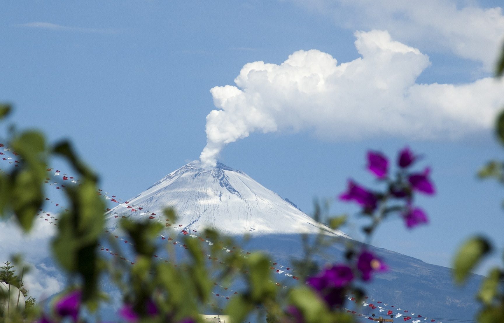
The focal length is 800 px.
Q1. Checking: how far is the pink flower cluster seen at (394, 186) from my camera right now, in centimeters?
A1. 96.5 cm.

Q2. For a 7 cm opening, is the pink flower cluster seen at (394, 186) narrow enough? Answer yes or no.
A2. No.

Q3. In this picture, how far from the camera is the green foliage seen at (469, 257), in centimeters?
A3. 91.7 cm.

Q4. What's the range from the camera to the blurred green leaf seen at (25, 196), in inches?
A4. 35.7 in.

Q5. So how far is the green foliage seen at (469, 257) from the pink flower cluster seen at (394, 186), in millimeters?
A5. 120 mm.

